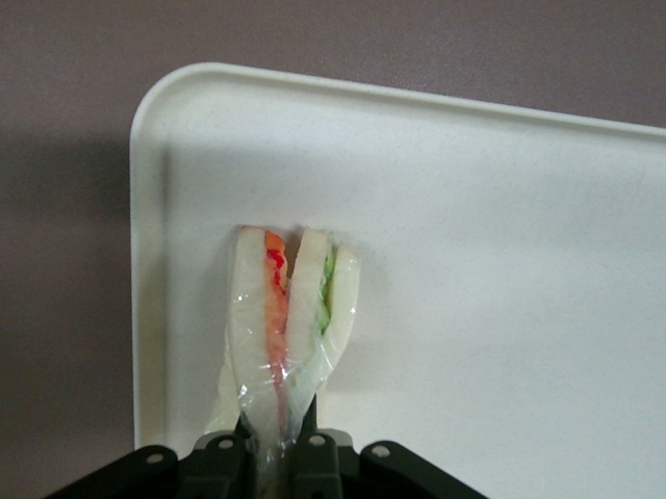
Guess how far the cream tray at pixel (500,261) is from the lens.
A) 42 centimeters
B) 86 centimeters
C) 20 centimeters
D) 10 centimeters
C
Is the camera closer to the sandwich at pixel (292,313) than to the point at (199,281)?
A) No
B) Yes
B
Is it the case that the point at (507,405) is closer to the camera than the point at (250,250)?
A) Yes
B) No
B
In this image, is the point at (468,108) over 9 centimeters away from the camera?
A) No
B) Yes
B
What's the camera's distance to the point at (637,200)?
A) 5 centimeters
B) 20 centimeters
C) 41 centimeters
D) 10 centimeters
B
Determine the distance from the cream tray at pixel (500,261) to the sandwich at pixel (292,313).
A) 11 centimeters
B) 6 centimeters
A
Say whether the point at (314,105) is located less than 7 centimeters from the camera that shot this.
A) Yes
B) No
B
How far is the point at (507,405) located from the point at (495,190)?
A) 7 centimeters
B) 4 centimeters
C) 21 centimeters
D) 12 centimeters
D
